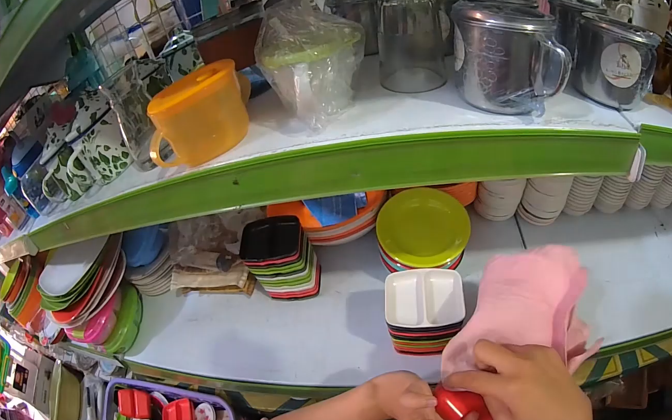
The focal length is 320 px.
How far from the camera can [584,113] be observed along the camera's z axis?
210 millimetres

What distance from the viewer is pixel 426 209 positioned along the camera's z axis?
0.475 meters

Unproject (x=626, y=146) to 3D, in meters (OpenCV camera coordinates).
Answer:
(0.244, -0.066, 0.184)

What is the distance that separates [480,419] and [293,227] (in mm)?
367

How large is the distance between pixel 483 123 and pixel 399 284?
0.787 ft

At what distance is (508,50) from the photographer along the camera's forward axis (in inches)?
7.78

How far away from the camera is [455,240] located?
1.505ft

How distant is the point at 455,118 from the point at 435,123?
19 millimetres

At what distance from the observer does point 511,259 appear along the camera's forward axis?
30.5 centimetres

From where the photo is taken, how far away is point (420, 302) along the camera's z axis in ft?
1.202

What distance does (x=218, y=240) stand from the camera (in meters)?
0.529

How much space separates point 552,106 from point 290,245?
38.5 cm

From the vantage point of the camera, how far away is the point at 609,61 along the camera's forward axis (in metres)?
0.180

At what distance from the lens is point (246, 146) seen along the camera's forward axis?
271 millimetres

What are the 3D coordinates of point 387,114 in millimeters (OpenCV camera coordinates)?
(40, -80, 254)

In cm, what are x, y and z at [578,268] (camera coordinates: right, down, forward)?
(27.2, 6.1, 27.8)

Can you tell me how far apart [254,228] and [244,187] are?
9.49 inches

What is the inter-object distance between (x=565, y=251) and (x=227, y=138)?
15.12 inches
